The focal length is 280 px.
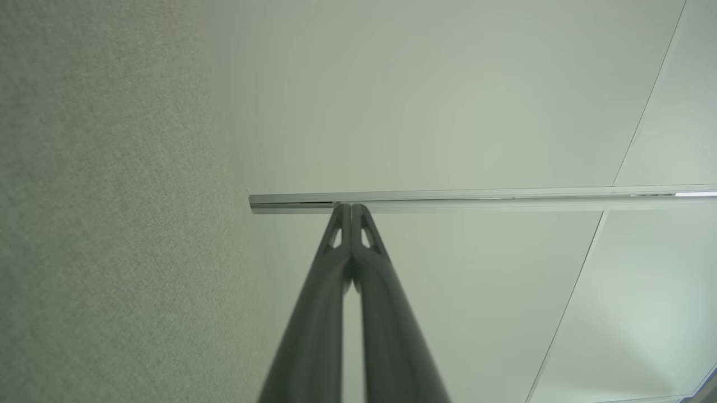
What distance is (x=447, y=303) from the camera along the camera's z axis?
0.908 m

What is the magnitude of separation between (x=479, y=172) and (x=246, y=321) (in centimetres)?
63.1

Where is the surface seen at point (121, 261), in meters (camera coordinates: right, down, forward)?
(-0.157, 0.046, 0.176)

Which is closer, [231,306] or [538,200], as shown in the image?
[231,306]

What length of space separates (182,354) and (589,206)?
3.105ft

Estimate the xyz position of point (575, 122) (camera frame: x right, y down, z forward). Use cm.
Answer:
(53.4, -17.2, 66.4)

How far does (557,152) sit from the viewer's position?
695mm

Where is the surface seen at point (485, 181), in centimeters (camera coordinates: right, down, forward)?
(34.0, -3.1, 73.2)

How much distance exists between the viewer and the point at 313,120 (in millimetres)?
662

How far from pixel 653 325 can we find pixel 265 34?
1.545 meters

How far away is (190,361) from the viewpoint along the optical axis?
23.9 centimetres

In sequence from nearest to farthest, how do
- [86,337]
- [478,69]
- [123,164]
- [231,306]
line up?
[86,337]
[123,164]
[231,306]
[478,69]

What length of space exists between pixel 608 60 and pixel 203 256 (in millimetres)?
880

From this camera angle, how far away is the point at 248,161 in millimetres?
699

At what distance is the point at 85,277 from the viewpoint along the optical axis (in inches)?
5.97

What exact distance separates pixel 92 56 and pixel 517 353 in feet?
4.359

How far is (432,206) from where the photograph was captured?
2.496ft

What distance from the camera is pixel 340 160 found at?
70.6 cm

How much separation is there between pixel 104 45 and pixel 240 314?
0.305 m

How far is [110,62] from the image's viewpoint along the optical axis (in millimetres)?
173

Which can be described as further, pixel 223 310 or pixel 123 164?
pixel 223 310

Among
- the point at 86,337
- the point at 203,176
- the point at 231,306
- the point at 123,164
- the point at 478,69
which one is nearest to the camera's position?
the point at 86,337

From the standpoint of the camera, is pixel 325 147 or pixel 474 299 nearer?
pixel 325 147
